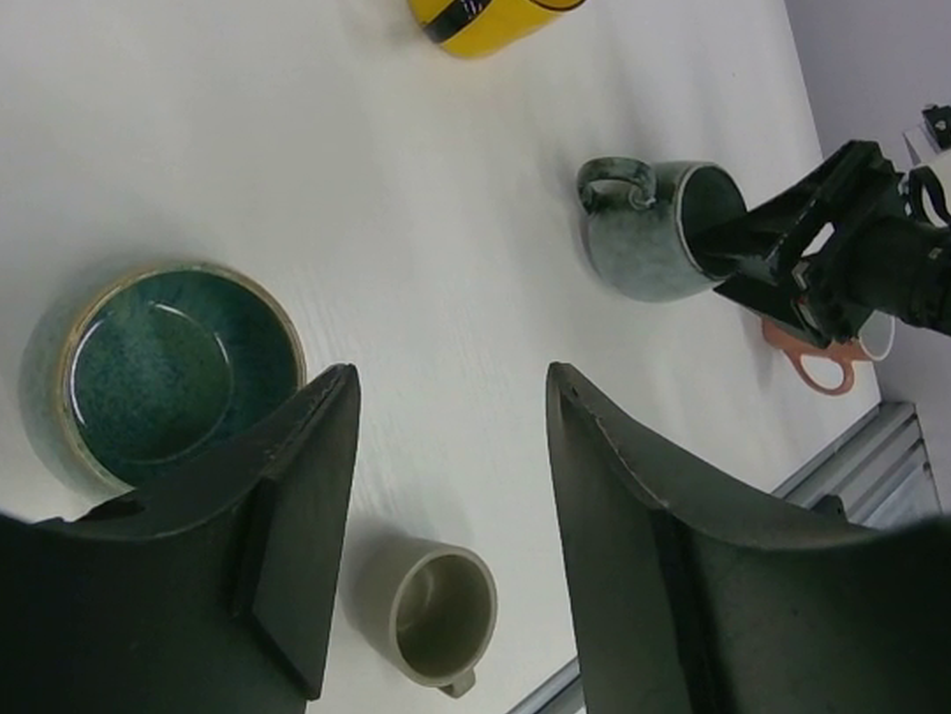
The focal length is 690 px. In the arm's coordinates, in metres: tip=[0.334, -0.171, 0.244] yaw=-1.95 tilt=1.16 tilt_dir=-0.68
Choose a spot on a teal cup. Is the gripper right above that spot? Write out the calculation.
Teal cup: pixel (164, 372)
Spot straight below the gripper: (196, 409)
Gap right in the picture ≈ -0.016 m
Gap up in the picture ≈ 0.016 m
Picture right, in the arm's axes = (cos(yaw), sin(yaw)) = (cos(-1.95), sin(-1.95)) = (-0.370, -0.929)
Picture up, in the arm's axes = (-sin(yaw), cos(yaw)) = (0.929, -0.370)
Move = gap right × picture right + gap up × picture up = -0.016 × (-0.370, -0.929) + 0.016 × (0.929, -0.370) = (0.021, 0.009) m
Target = tip + move = (0.334, -0.171) + (0.021, 0.009) = (0.355, -0.162) m
Distance to move = √(0.021² + 0.009²) = 0.023 m
Lined up (within 0.02 m)? 0.023 ≥ 0.02, so no
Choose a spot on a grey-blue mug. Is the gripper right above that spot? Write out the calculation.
Grey-blue mug: pixel (657, 231)
Spot straight below the gripper: (196, 409)
Gap right in the picture ≈ 0.263 m
Gap up in the picture ≈ 0.116 m
Picture right, in the arm's axes = (cos(yaw), sin(yaw)) = (cos(-1.95), sin(-1.95)) = (-0.370, -0.929)
Picture up, in the arm's axes = (-sin(yaw), cos(yaw)) = (0.929, -0.370)
Move = gap right × picture right + gap up × picture up = 0.263 × (-0.370, -0.929) + 0.116 × (0.929, -0.370) = (0.010, -0.287) m
Target = tip + move = (0.334, -0.171) + (0.010, -0.287) = (0.344, -0.458) m
Distance to move = √(0.010² + (-0.287)²) = 0.287 m
Lined up (within 0.02 m)? 0.287 ≥ 0.02, so no
